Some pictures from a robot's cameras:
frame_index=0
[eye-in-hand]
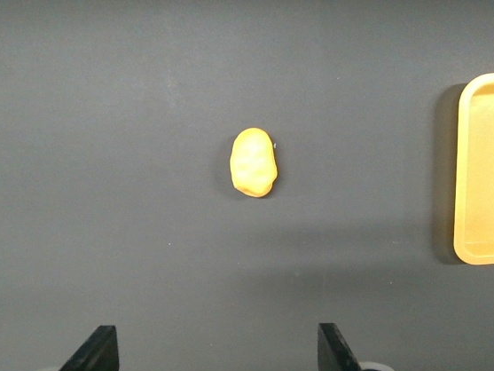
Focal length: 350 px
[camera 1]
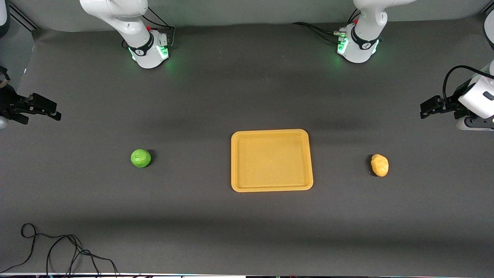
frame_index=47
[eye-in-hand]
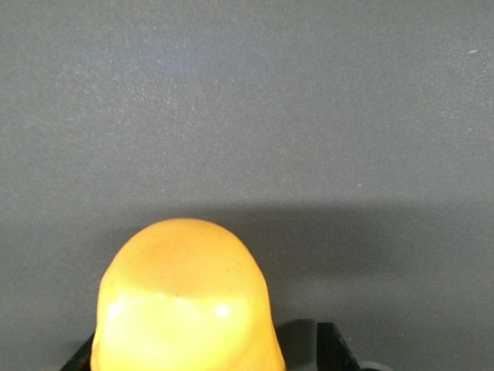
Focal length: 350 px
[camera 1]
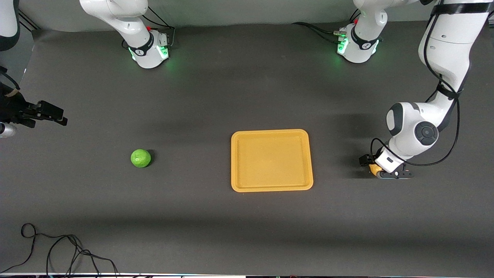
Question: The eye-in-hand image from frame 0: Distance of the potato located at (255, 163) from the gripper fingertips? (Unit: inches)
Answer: ~12.8 in

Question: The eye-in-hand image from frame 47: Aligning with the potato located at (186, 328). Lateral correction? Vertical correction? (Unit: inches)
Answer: left by 0.2 in, then up by 1.4 in

